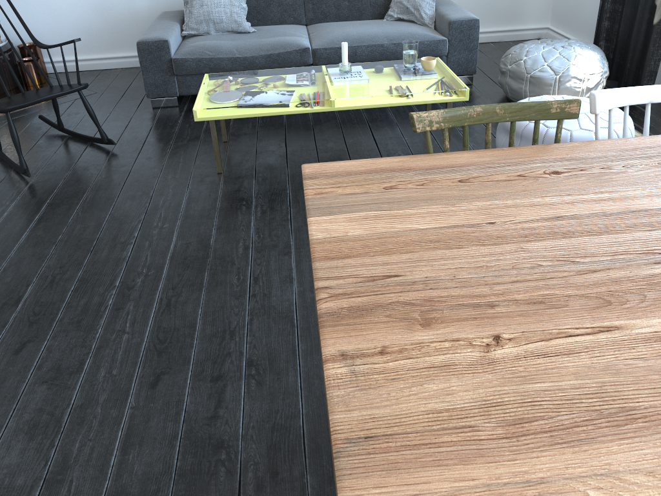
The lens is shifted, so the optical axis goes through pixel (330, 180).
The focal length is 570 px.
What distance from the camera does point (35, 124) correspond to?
12.7ft

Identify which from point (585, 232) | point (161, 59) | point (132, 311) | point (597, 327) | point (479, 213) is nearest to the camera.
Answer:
point (597, 327)

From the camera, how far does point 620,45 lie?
3.89 metres

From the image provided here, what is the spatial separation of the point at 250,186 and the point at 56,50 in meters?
3.01

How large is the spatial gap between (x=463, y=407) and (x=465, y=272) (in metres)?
0.31

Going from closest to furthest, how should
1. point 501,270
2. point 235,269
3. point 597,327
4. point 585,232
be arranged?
point 597,327
point 501,270
point 585,232
point 235,269

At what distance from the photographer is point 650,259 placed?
1064mm

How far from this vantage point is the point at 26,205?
9.36ft

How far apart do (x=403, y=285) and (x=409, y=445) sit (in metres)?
0.33

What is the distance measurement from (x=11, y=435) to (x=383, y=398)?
1358mm

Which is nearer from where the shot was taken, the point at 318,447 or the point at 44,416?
the point at 318,447

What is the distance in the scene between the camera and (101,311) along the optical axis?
2099 mm

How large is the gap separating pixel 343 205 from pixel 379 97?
178cm

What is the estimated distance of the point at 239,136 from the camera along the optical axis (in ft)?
11.5

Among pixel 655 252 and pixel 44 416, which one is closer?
pixel 655 252

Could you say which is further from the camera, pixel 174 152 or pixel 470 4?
pixel 470 4

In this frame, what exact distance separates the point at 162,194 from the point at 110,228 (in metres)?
0.35

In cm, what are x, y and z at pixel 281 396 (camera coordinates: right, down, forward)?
(-15, 65, 172)

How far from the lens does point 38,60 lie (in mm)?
4613

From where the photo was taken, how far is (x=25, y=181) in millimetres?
3095

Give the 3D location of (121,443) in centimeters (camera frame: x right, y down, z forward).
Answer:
(-59, 74, 159)

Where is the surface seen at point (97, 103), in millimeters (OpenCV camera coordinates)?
(-1714, -564, 4187)

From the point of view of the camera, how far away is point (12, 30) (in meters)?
4.79
